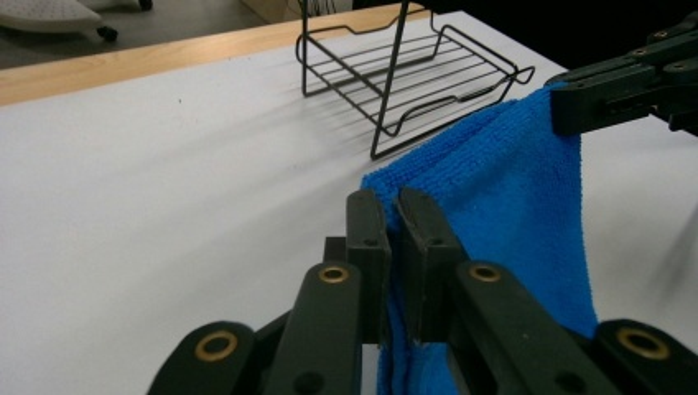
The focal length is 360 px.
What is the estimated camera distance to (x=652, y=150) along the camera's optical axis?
0.382 metres

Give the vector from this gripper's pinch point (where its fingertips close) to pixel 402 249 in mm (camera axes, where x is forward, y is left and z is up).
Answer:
(-27, -3, -5)

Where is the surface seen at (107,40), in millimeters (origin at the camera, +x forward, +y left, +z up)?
(1485, 1014, 661)

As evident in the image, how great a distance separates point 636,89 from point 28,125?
39.8cm

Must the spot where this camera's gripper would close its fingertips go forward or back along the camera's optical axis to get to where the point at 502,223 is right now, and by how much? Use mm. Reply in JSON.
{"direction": "forward", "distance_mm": 41}

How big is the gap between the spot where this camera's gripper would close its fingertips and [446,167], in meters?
0.030

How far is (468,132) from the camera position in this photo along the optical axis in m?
0.149

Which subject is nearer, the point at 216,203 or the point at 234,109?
the point at 216,203

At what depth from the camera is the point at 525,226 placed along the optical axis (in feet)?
0.538

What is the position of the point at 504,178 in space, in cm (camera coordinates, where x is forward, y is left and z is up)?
(15.3, -6.7, 0.8)

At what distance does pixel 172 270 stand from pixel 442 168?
17.8 cm

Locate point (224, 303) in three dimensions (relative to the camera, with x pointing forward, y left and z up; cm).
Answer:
(20.8, 7.3, -6.2)

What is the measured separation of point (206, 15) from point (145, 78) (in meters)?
1.718

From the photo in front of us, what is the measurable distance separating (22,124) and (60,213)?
0.353 ft

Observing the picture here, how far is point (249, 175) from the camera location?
27.6 centimetres

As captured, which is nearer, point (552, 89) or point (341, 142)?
point (552, 89)

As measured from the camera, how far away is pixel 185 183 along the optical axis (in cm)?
26.3

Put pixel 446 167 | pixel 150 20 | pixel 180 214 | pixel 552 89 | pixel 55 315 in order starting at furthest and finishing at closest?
pixel 150 20 → pixel 180 214 → pixel 55 315 → pixel 552 89 → pixel 446 167

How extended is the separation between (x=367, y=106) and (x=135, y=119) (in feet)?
0.693

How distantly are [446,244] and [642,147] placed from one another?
1.418ft

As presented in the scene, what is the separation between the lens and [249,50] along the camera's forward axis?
0.439 meters

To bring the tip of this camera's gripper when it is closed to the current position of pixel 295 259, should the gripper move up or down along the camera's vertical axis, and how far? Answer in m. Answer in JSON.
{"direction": "down", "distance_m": 0.033}

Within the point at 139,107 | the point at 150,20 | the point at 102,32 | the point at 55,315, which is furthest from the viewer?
the point at 150,20

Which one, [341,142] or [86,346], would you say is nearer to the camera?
[86,346]

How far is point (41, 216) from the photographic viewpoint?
0.747 ft

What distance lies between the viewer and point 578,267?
0.604ft

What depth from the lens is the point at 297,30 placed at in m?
0.490
